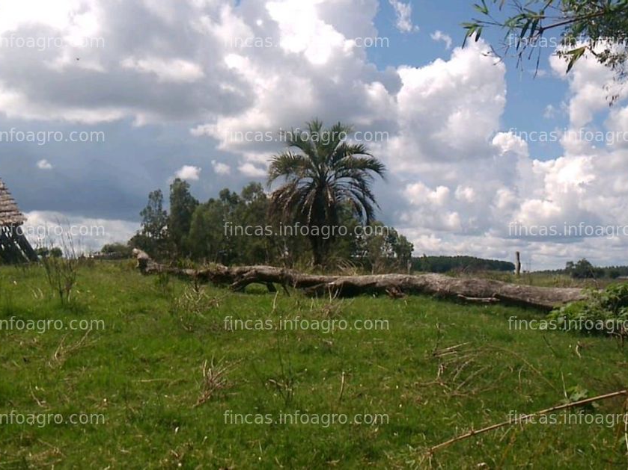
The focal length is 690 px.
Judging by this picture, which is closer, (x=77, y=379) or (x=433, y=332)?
(x=77, y=379)

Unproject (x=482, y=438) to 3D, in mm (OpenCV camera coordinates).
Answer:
(1546, 1869, 6329)

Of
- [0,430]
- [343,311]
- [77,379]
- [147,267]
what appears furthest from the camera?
[147,267]

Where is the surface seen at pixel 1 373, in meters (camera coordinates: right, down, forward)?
(-3.71, 1.66, 8.15)

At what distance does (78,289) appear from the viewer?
43.2 ft

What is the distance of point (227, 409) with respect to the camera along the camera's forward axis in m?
7.17

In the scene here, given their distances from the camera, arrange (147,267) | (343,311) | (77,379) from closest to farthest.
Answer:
(77,379)
(343,311)
(147,267)

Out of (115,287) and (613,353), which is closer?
(613,353)

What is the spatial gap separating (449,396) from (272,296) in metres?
7.00

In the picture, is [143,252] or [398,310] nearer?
[398,310]

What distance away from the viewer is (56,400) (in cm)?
742

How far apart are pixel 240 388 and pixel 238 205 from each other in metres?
32.2

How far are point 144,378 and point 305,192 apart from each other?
15931 millimetres

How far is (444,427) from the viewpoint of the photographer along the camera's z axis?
22.3 ft

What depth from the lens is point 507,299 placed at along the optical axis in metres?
13.5

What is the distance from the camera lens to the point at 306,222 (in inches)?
921

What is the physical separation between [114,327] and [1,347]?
5.29 ft

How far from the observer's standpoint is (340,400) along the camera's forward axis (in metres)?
7.42

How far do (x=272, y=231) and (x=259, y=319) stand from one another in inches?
519

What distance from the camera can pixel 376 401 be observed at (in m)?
7.49

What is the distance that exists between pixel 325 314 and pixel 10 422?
18.1 ft

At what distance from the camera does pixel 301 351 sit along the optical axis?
927 centimetres

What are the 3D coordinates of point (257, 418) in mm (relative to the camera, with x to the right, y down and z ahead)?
(-566, 1849, 6933)
